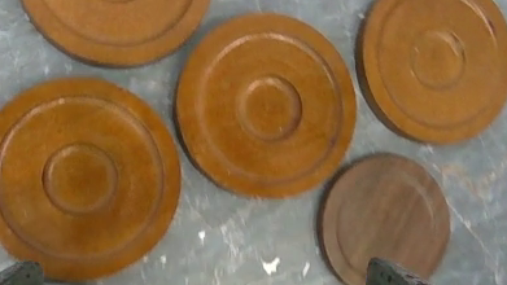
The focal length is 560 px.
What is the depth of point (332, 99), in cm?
33.6
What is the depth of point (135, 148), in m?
0.309
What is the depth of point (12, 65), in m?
0.303
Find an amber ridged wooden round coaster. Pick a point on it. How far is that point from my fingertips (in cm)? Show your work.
Where the fingertips would meet: at (201, 271), depth: about 14.9 cm
Amber ridged wooden round coaster: at (75, 161), depth: about 30.5 cm
Forward = object depth - fingertip depth = 30.5 - 14.9 = 15.6 cm
Right of the fingertips: about -7.0 cm
Down from the fingertips: about -4.0 cm
Straight-line distance = sqrt(forward^2 + right^2 + down^2) = sqrt(15.6^2 + (-7.0)^2 + (-4.0)^2) = 17.6 cm
